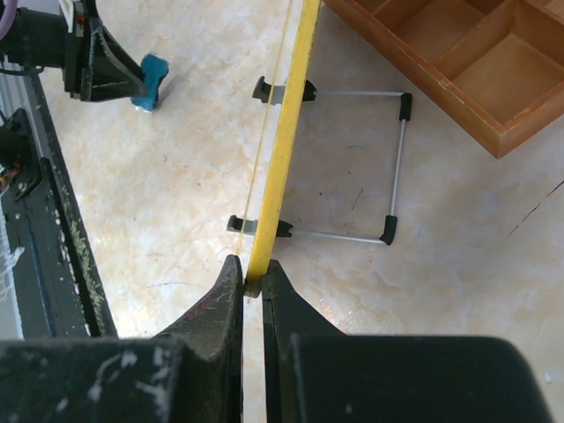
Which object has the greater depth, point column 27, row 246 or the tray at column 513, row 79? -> Point column 27, row 246, by depth.
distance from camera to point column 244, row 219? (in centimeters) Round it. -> Roughly 42 cm from the viewpoint.
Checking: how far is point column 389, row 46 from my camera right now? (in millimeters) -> 366 mm from the camera.
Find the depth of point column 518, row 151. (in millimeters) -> Maybe 324 mm.
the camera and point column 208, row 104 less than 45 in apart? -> Yes
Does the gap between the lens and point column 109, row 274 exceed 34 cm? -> Yes
